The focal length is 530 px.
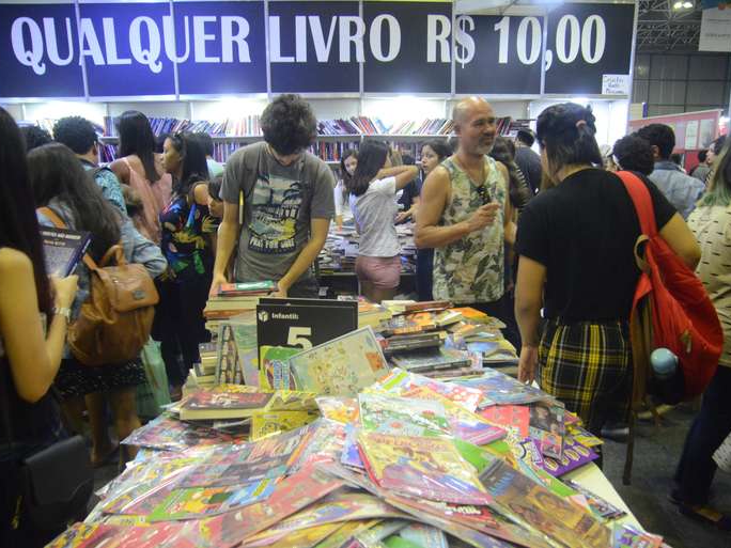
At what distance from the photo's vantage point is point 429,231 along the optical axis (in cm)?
234

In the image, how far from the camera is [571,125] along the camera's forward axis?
5.25 feet

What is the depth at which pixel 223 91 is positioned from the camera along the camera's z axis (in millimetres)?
5887

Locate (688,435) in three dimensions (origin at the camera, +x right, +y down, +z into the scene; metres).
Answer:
(1.40, 0.70, 2.27)

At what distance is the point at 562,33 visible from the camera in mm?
5719

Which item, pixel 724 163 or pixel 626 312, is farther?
pixel 724 163

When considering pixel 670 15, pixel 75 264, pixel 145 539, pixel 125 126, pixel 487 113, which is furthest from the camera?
pixel 670 15

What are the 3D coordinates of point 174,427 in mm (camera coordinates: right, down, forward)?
(-459, 371, 1298)

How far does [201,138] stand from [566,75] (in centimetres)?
435

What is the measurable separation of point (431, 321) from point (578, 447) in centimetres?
78

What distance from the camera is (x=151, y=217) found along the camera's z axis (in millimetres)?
3264

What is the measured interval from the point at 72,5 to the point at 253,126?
2167 millimetres

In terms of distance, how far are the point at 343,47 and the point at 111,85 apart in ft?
8.47

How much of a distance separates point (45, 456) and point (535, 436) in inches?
44.2

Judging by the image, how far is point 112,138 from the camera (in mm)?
6227

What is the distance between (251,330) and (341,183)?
4631 mm

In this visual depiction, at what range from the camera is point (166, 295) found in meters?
3.32

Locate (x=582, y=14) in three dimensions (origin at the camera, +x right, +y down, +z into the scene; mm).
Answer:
(2319, -2768, 5628)

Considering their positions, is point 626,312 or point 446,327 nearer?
point 626,312

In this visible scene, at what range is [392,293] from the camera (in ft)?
12.1

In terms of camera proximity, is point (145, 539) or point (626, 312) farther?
point (626, 312)

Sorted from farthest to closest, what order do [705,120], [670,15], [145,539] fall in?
[670,15], [705,120], [145,539]

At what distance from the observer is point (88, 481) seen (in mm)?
1370
